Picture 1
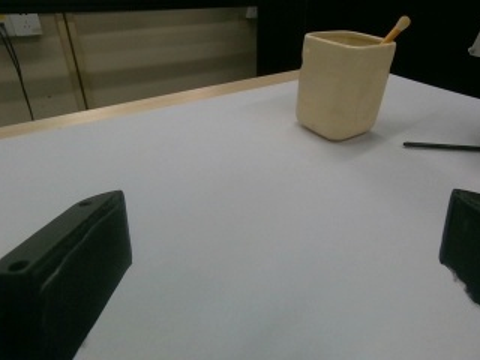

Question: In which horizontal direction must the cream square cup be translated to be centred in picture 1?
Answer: left

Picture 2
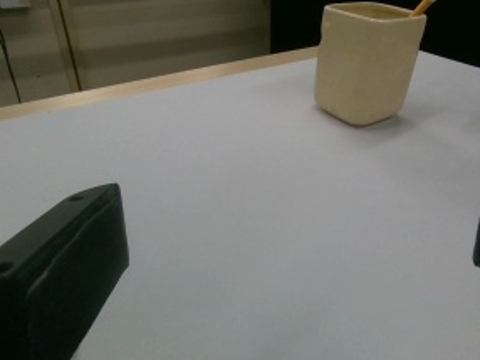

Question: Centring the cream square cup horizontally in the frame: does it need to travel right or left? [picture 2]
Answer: left

